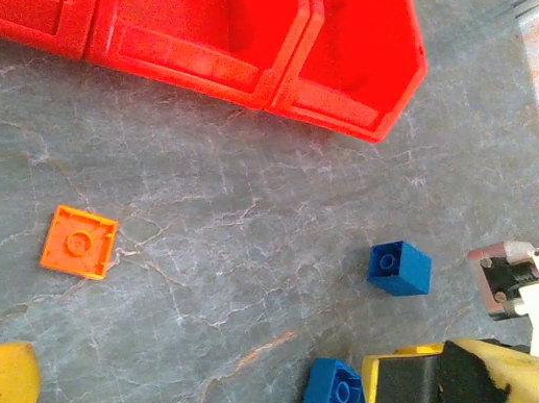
The blue cube @ [399, 268] — how wide is it in reality?
Answer:
0.050 m
Calculate the distance from the containers @ [216, 22] to the orange tile @ [80, 242].
Answer:
0.197 m
Which would the camera see as farther away: the blue cube @ [399, 268] or the blue brick @ [335, 402]?
Answer:
the blue cube
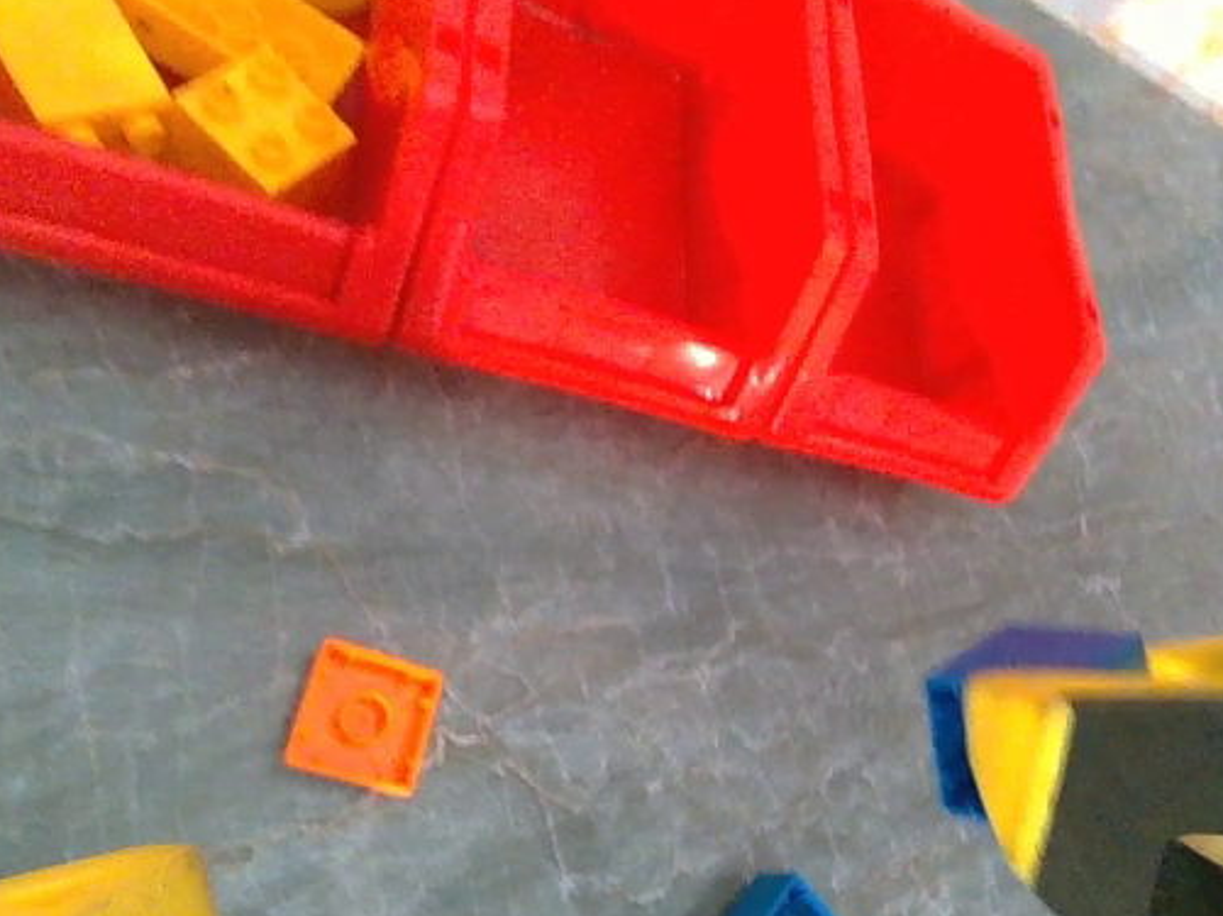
The orange flat square @ [364, 716] — how wide is it in reality?
Answer:
0.034 m
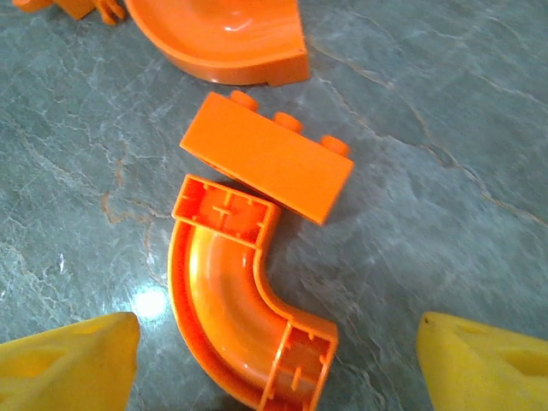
The three-stud orange brick @ [265, 167] — how wide is it in reality?
Answer:
0.024 m
